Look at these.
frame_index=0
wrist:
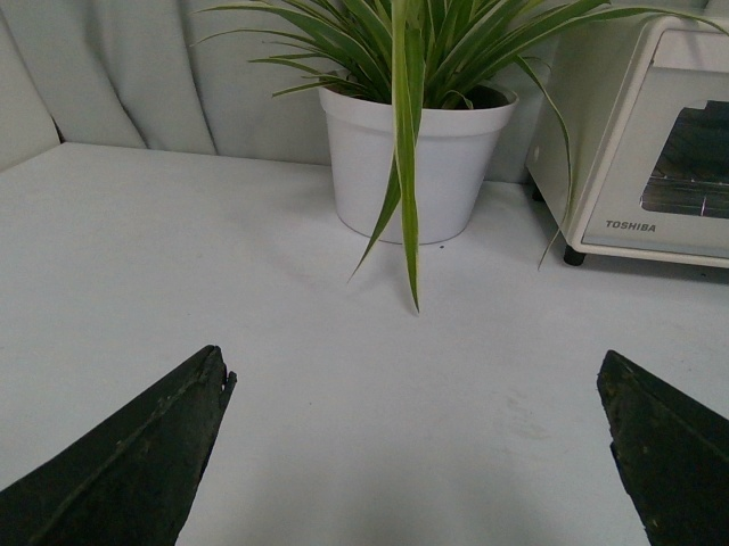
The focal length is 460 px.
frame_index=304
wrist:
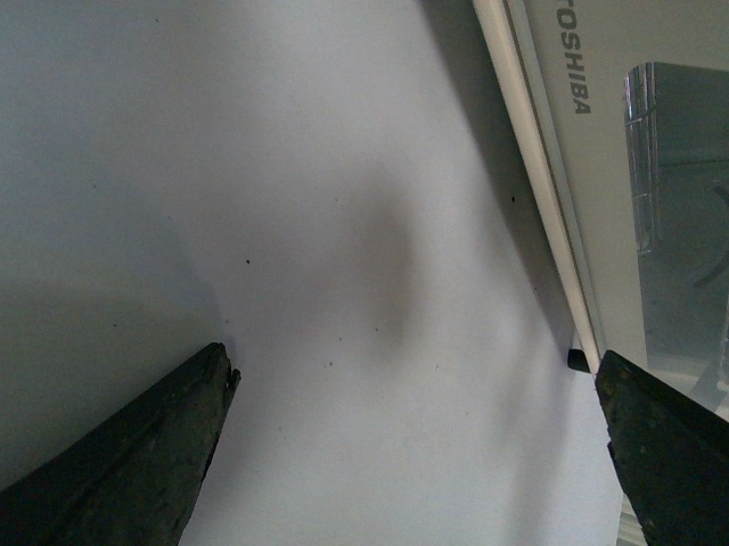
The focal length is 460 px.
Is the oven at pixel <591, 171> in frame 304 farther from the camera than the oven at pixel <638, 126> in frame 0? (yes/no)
no
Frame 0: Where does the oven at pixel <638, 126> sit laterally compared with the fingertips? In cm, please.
right: 18.3 centimetres
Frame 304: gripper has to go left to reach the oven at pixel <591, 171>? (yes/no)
no
